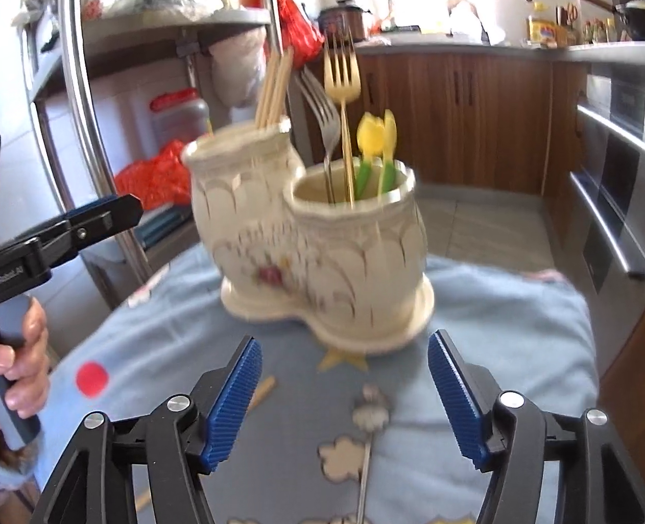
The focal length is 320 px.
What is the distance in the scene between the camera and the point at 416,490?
13.5cm

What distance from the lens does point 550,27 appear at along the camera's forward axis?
0.972 meters

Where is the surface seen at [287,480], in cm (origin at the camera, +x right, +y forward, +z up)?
(-2.3, 15.3, -12.9)

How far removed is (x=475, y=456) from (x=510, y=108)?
1.477 m

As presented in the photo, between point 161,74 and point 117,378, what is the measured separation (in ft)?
3.063

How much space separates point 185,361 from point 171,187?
0.459 metres

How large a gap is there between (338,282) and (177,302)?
0.205 metres

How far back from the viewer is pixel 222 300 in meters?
0.271

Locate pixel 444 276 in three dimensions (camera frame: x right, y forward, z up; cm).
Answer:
(10.7, 26.4, -1.3)

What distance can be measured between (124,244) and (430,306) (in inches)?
19.15

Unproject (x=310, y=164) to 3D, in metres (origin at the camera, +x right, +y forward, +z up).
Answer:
(-0.070, 1.689, 0.541)

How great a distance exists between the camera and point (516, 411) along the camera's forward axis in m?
0.061

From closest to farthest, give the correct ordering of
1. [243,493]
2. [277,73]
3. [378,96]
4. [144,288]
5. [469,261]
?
[243,493] → [277,73] → [144,288] → [469,261] → [378,96]

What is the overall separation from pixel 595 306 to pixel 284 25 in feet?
4.904

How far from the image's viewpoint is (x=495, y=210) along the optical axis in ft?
4.442

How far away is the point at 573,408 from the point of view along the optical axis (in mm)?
140

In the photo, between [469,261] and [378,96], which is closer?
[469,261]

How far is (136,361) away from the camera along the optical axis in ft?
0.794

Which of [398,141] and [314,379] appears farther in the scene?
[398,141]

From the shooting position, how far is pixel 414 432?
16.6cm

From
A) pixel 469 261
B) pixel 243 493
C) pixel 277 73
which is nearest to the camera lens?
pixel 243 493

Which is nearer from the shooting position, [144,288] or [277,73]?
[277,73]

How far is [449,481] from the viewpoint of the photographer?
13.4 centimetres
